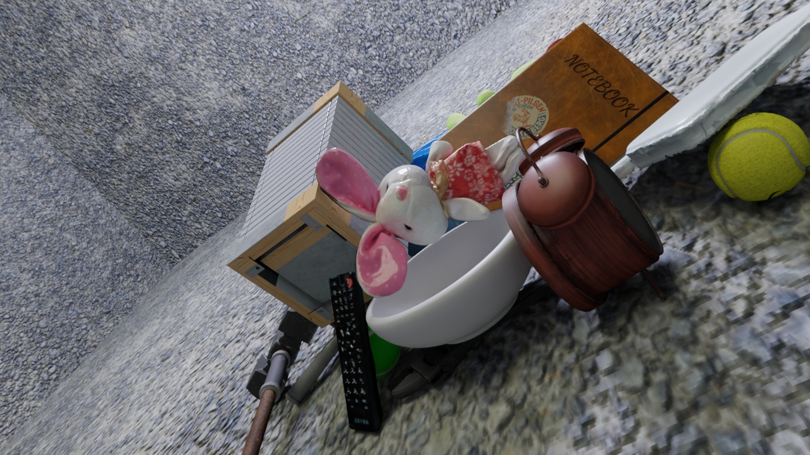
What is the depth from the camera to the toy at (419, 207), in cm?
55.7
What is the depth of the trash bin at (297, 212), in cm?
72.3
